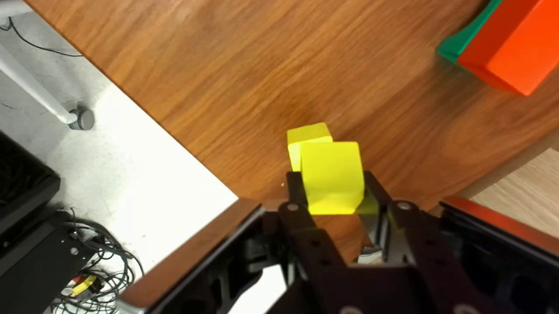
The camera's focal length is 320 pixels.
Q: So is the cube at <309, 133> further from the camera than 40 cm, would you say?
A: No
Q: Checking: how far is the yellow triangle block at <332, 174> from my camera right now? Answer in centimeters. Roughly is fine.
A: I'd say 16 cm.
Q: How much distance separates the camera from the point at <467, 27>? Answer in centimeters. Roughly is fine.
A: I'd say 18 cm.
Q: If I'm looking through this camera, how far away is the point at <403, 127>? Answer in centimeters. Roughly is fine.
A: Maybe 24 cm.
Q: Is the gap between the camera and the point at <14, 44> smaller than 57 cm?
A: No
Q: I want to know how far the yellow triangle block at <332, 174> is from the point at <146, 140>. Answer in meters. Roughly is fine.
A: Just about 1.04 m.
